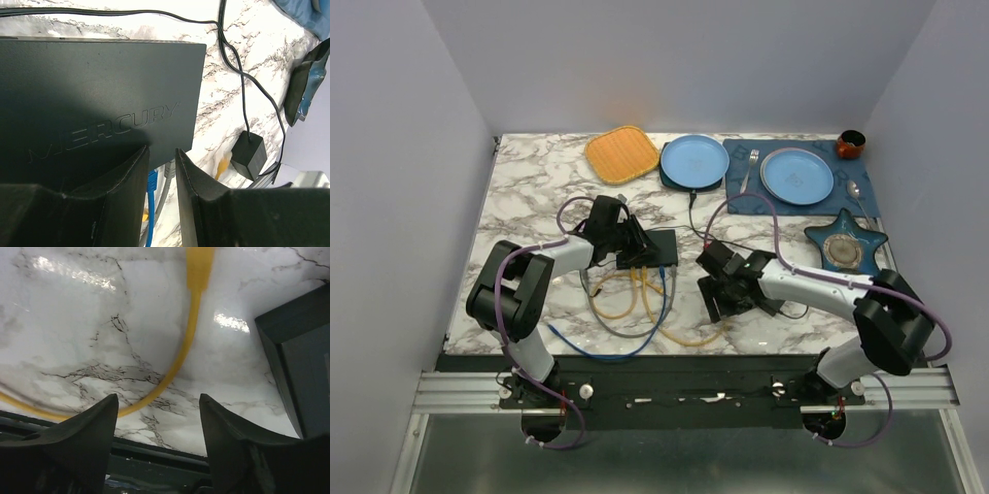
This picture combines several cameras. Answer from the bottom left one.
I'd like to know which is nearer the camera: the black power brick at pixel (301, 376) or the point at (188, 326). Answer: The black power brick at pixel (301, 376).
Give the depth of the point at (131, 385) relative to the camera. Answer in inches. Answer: 7 in.
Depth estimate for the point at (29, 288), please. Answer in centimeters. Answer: 12 cm.
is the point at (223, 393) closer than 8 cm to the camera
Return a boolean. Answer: False
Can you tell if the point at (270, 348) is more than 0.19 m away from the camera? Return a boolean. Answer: False
